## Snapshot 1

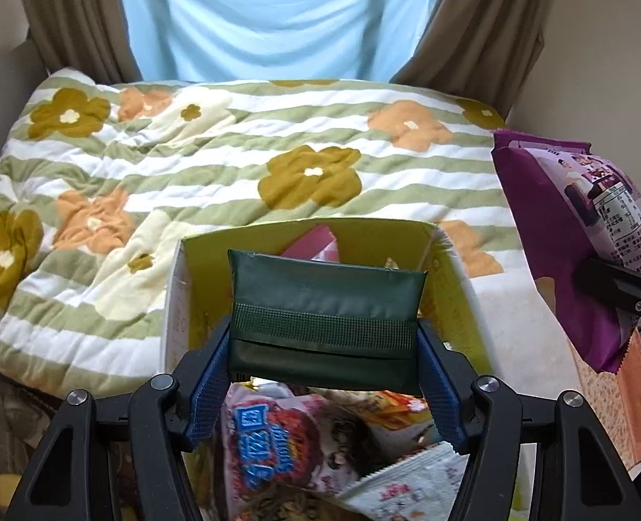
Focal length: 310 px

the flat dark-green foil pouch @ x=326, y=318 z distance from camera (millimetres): 109
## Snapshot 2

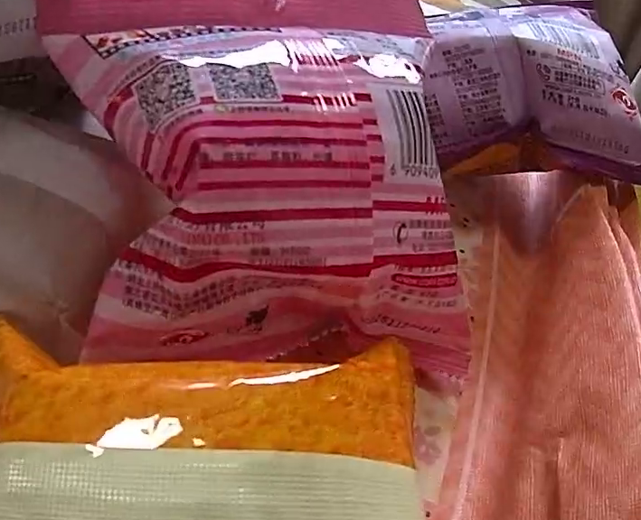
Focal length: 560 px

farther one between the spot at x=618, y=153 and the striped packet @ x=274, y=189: spot at x=618, y=153
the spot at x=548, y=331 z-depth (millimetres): 163
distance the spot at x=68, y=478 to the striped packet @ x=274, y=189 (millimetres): 67
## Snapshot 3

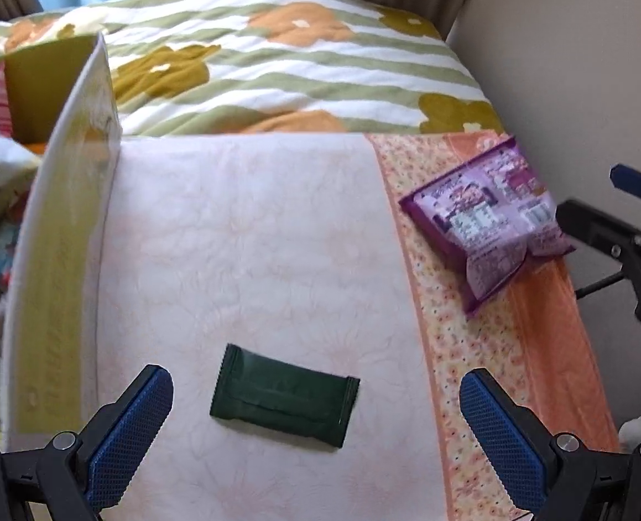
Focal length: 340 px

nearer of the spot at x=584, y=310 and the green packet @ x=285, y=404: green packet @ x=285, y=404
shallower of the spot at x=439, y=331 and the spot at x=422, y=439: spot at x=422, y=439
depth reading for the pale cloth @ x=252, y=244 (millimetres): 272
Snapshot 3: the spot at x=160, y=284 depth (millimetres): 242
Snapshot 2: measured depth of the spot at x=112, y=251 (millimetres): 132
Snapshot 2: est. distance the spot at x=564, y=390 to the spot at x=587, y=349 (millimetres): 13
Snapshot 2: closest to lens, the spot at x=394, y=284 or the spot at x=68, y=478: spot at x=68, y=478
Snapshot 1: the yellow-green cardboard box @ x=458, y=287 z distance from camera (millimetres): 263
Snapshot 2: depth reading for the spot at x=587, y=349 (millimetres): 141
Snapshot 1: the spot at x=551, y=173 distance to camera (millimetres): 107
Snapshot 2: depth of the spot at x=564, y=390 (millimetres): 139
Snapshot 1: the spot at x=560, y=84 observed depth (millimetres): 803
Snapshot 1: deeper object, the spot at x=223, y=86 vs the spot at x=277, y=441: spot at x=223, y=86
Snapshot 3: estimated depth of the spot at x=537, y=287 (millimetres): 282
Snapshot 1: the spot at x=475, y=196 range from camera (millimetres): 775
